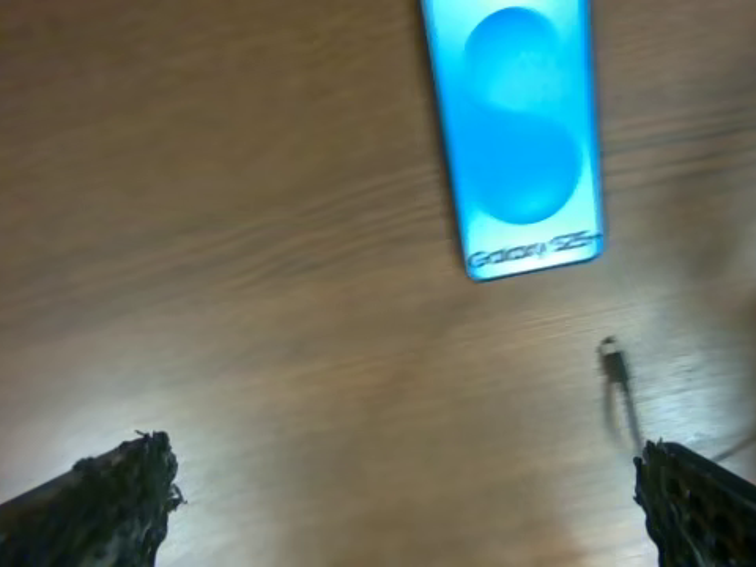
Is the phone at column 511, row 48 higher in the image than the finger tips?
Yes.

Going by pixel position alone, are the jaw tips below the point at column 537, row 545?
No.

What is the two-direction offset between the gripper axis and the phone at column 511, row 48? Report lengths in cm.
Right by 4.5 centimeters and up by 6.7 centimeters.

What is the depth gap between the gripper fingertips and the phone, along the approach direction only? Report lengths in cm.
About 19.3 centimeters.

